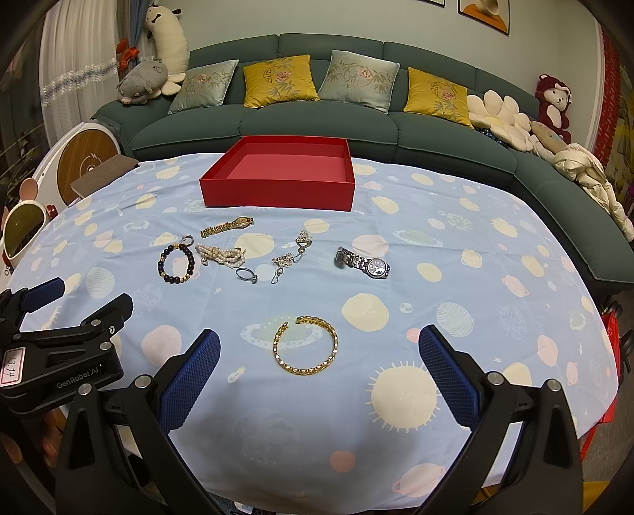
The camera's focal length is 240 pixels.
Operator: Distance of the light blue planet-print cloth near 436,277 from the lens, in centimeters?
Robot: About 27.1 centimeters
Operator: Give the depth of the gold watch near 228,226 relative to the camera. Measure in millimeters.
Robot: About 328 millimeters
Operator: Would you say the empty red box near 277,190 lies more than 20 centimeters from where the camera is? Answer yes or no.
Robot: Yes
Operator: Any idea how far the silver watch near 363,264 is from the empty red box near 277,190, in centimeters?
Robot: About 16.3 centimeters
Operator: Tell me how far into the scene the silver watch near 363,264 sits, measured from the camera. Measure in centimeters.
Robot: About 28.4 centimeters
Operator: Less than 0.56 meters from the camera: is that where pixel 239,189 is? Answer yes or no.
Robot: Yes
